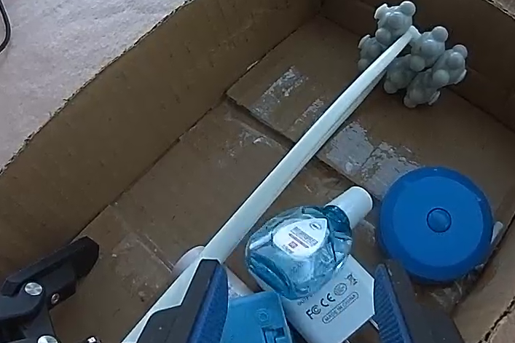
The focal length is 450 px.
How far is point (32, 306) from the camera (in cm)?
13.4
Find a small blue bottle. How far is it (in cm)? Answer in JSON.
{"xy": [301, 252], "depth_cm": 15.0}
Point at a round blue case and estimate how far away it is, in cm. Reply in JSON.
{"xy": [436, 223], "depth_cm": 17.8}
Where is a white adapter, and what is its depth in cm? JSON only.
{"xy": [334, 310], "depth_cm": 15.8}
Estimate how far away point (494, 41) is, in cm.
19.0
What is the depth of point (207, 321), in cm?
9.5
